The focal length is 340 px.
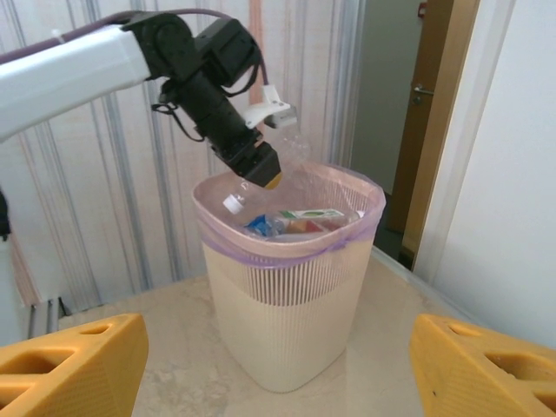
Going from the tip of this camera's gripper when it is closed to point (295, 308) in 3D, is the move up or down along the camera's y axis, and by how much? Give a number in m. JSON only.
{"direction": "down", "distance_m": 0.101}

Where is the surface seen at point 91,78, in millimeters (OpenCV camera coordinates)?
(-170, -118, 313)

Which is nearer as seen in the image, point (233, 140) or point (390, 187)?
point (233, 140)

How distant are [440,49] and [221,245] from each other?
6.242ft

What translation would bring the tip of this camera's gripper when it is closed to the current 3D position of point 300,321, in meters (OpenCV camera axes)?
(0.032, 0.124, 0.374)

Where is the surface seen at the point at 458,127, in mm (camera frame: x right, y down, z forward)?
(381, -165, 710)

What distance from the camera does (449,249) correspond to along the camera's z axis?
0.799m

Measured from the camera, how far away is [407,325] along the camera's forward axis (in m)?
0.665

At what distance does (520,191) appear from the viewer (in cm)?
62.7

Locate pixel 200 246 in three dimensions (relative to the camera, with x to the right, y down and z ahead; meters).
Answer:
(-0.188, 0.099, 0.853)

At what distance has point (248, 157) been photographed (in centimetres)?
46.3

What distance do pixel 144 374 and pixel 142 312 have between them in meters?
0.153

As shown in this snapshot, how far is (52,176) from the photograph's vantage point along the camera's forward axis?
633 millimetres

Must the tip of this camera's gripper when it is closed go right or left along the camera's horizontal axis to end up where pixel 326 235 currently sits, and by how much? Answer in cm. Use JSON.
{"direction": "right", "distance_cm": 5.8}

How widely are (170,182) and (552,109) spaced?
71.8 cm

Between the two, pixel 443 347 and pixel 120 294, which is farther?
pixel 120 294

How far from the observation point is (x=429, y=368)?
3.27 inches

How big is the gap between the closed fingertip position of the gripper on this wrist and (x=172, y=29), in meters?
0.349

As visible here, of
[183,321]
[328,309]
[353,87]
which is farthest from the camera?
[353,87]

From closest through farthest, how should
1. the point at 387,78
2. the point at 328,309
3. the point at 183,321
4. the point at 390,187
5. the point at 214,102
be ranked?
the point at 214,102 < the point at 328,309 < the point at 183,321 < the point at 387,78 < the point at 390,187

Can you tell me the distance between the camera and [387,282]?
791 mm

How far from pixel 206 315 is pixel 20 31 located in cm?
57.9

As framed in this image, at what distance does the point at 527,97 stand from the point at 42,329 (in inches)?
38.67

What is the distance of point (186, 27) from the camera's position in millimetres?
360

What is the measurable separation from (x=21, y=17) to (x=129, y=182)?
12.44 inches

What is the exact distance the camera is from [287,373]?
20.22 inches

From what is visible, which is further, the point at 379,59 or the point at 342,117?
the point at 379,59
